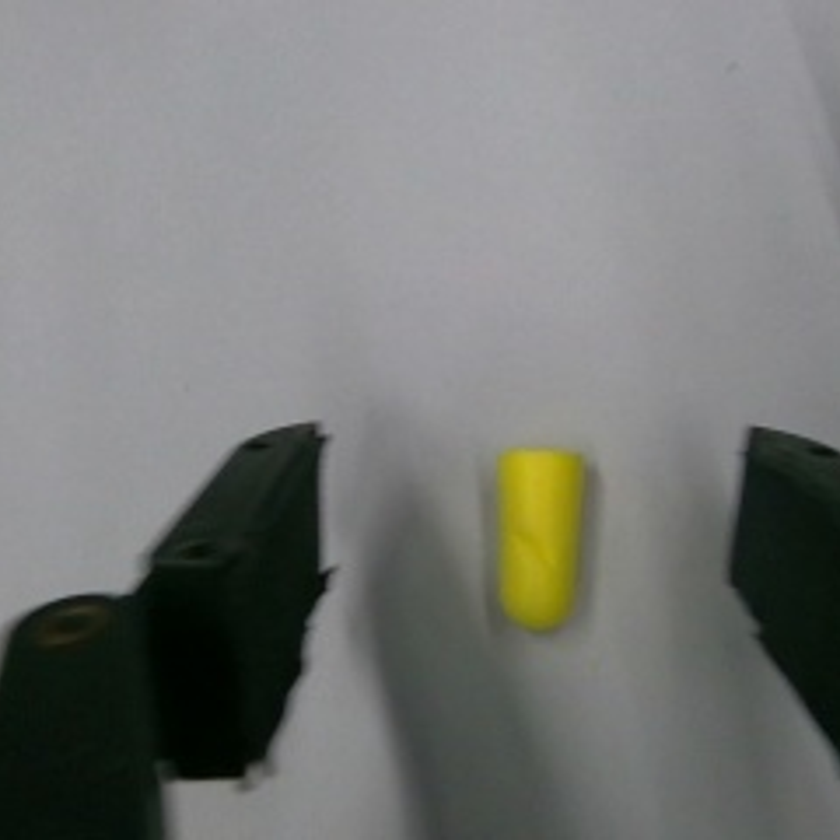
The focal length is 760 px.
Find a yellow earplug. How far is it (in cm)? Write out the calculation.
Position in the image: (544, 537)
Opposite edges: (540, 449), (540, 631)
Apparent size = 631 - 449 = 182 px
True size ~ 2.6 cm
Depth = focal length * true size / apparent size = 760 * 2.6 / 182 = 10.9 cm
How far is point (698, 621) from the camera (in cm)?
11.0
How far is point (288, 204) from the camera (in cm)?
13.2
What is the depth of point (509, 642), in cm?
11.3
